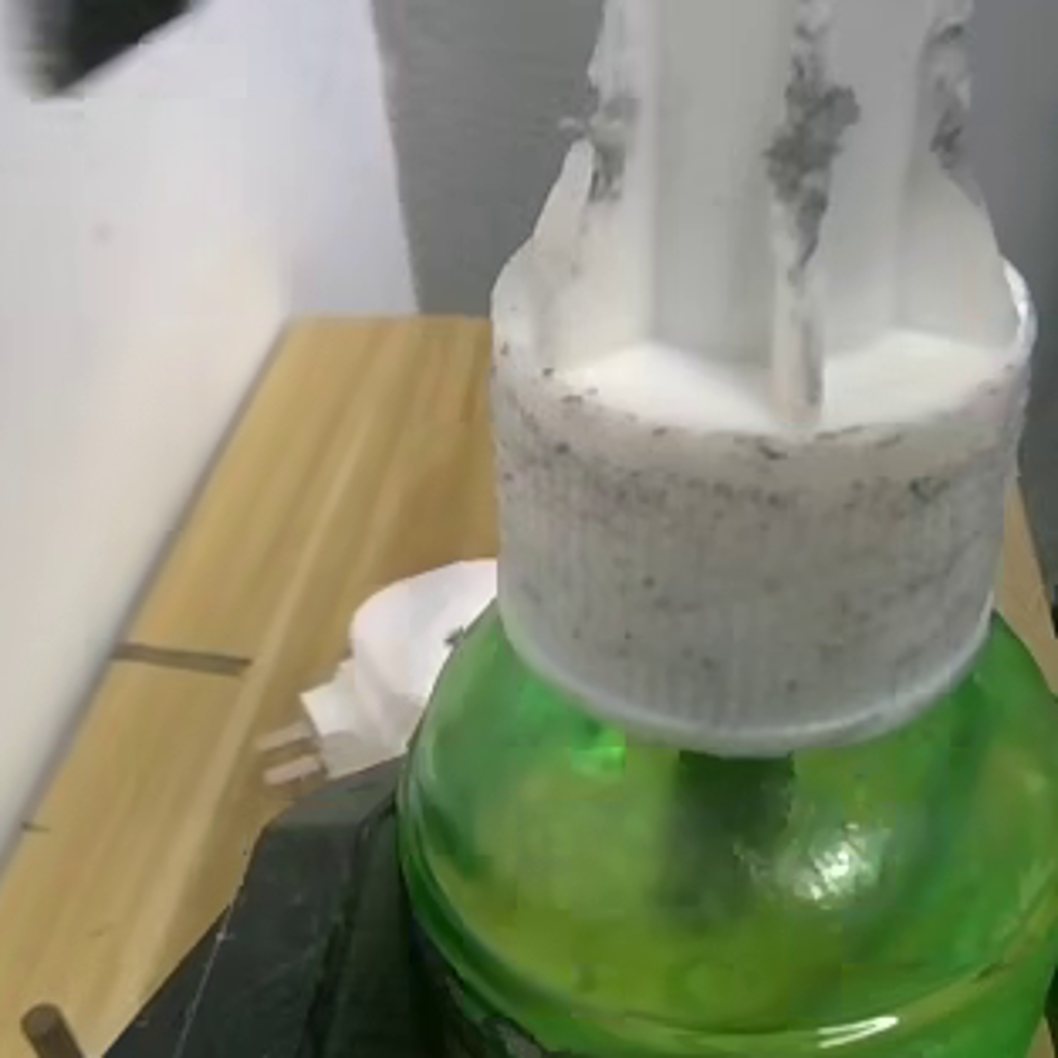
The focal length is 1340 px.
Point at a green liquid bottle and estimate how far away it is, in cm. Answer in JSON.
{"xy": [748, 981], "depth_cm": 6.6}
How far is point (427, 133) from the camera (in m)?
0.766
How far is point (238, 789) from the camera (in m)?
0.375
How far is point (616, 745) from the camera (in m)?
0.066
